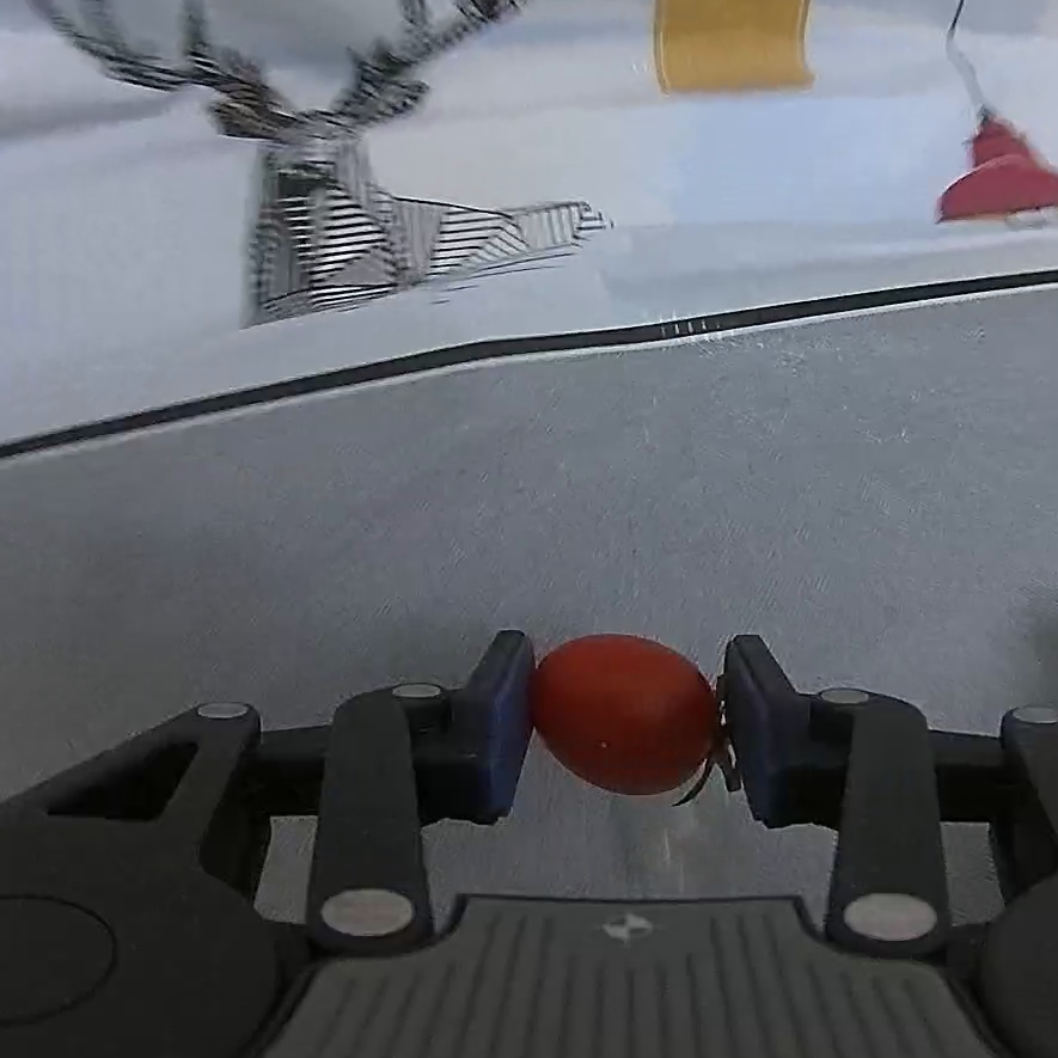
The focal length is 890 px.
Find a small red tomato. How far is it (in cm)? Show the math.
Position in the image: (623, 711)
Edges: (624, 635), (624, 793)
Span in pixels = 793 - 635 = 158 px
True span: about 2.5 cm
Depth = focal length * true span / span in pixels = 890 * 2.5 / 158 = 14.1 cm
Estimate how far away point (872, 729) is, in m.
0.09
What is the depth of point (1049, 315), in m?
0.27
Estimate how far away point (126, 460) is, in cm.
21.6
